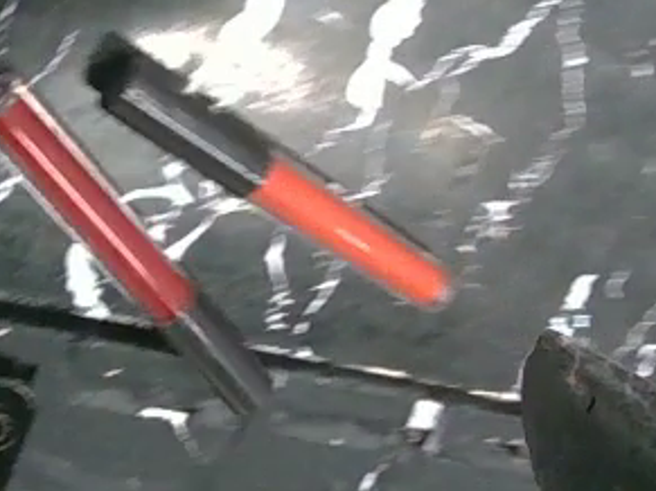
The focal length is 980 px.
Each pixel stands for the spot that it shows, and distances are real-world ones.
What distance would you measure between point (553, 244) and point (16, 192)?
144 mm

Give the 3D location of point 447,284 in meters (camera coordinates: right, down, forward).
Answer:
(0.032, 0.010, 0.265)

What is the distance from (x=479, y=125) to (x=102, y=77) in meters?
0.094

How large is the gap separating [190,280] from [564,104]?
10.4cm

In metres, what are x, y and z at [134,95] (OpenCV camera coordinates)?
(-0.041, -0.031, 0.202)

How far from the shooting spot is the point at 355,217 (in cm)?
24.1

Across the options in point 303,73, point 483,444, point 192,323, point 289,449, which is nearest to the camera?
point 303,73

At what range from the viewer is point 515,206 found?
0.851ft

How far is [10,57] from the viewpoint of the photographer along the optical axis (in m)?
0.191

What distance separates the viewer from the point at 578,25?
0.238 m

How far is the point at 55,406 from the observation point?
24.0 cm

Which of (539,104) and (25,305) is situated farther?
(539,104)

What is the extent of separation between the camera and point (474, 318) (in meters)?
0.275

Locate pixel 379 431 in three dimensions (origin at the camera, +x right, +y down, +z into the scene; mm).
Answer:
(15, 54, 287)

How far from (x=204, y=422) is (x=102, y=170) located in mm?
83

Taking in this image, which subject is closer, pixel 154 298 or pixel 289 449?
pixel 154 298

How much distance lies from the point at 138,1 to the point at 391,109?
0.217 feet

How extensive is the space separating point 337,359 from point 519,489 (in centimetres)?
9.7

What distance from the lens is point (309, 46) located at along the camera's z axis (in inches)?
8.46

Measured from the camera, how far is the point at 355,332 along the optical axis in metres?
0.262

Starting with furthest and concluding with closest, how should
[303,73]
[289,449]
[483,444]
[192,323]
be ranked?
[483,444], [289,449], [192,323], [303,73]

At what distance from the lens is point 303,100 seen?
0.725 feet
